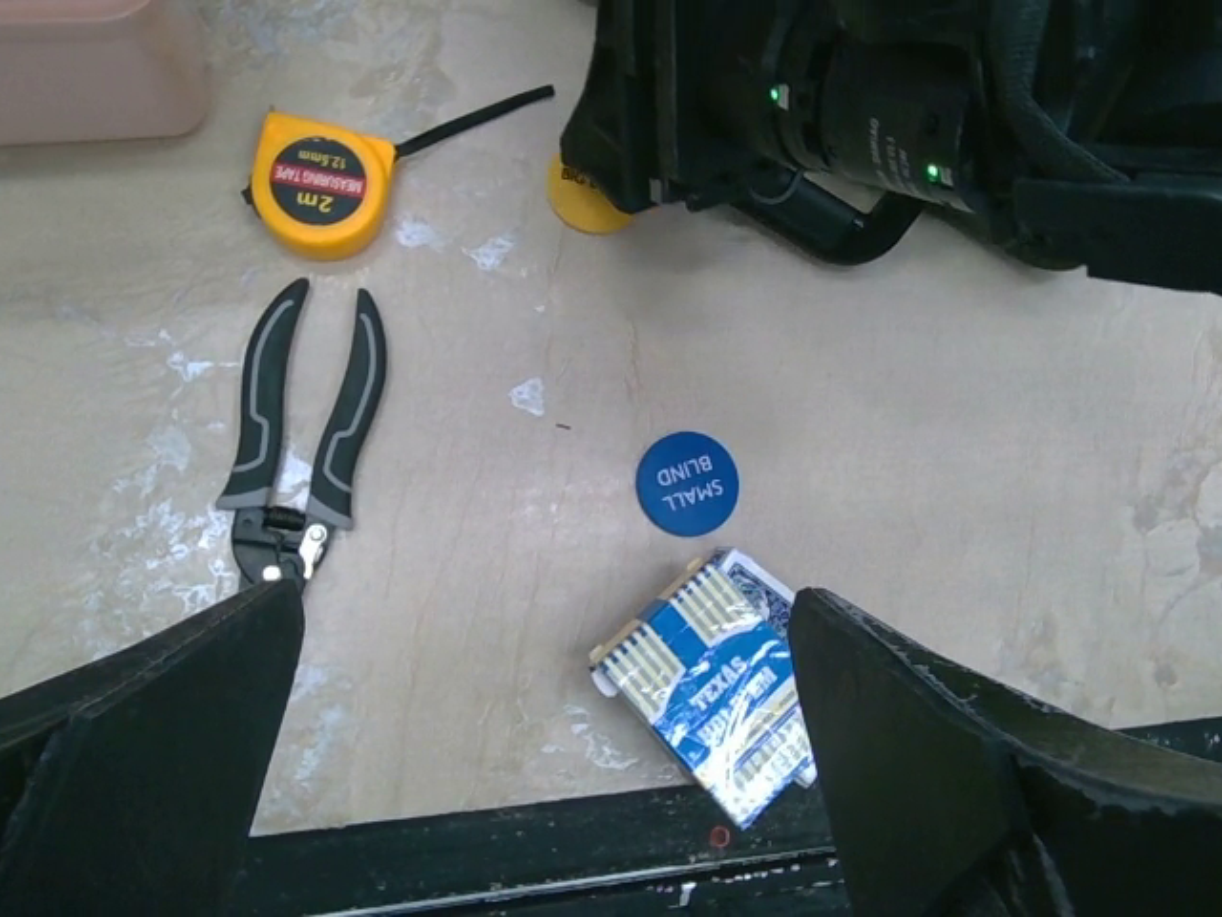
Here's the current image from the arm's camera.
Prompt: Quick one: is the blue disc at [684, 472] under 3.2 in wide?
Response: Yes

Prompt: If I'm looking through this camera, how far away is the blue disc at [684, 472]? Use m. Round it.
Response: 0.39 m

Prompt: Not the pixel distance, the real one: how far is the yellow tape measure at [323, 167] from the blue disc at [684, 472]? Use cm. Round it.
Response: 21 cm

